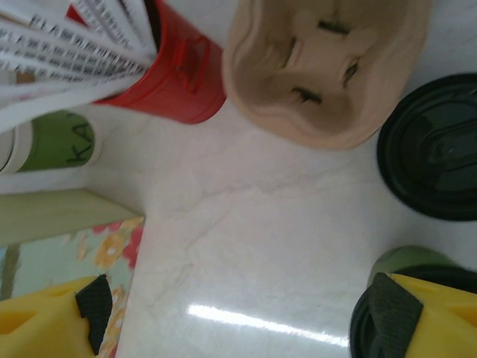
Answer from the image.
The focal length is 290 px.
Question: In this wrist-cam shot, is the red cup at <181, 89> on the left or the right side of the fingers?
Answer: left

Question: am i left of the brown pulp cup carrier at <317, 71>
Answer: yes

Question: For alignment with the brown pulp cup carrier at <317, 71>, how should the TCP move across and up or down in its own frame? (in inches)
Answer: right 2.3 / up 2.0

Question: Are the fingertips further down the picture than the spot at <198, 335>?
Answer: no

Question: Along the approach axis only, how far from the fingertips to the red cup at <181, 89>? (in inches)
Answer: 6.7

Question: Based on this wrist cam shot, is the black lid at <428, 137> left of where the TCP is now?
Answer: no

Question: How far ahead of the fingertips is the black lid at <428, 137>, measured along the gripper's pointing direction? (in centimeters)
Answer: 12.0

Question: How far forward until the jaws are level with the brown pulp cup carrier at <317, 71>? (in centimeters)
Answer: 15.8

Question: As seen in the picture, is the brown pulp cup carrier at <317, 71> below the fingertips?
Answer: no

